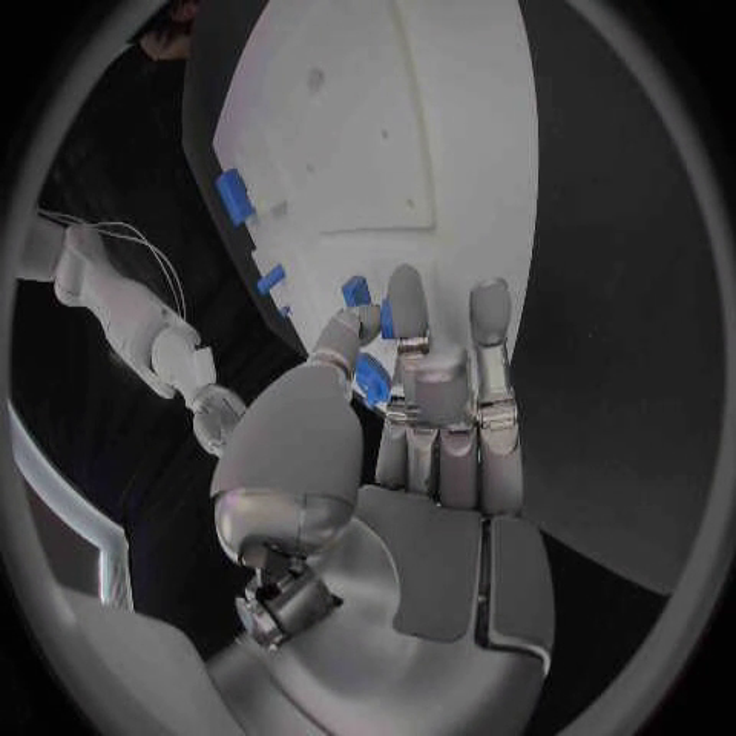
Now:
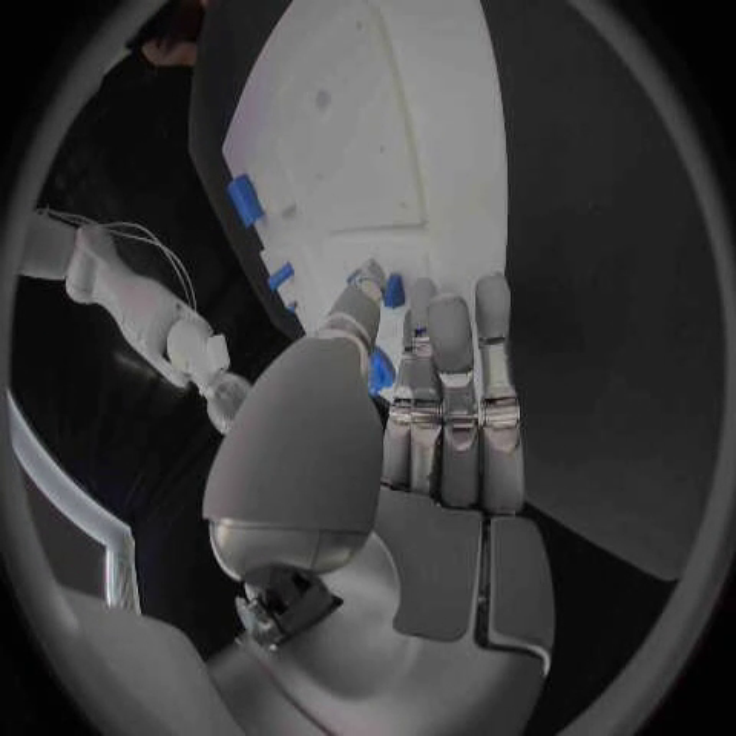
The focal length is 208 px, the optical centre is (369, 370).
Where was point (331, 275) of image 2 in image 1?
[325, 279]
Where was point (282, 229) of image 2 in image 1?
[273, 228]
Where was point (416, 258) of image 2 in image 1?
[421, 265]
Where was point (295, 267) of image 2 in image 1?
[286, 270]
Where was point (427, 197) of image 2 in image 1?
[437, 194]
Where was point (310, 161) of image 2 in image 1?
[302, 153]
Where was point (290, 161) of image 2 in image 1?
[281, 153]
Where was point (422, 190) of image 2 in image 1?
[431, 187]
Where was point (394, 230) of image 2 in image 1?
[397, 232]
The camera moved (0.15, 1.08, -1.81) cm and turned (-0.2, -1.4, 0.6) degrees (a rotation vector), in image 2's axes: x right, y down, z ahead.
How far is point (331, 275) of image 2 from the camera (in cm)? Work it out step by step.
Same point in image 1: (325, 279)
Lens distortion: too large to triangulate
Depth ~ 22.3 cm
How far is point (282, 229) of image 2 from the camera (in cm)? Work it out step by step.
Same point in image 1: (273, 228)
Lens distortion: too large to triangulate
Depth ~ 24.2 cm
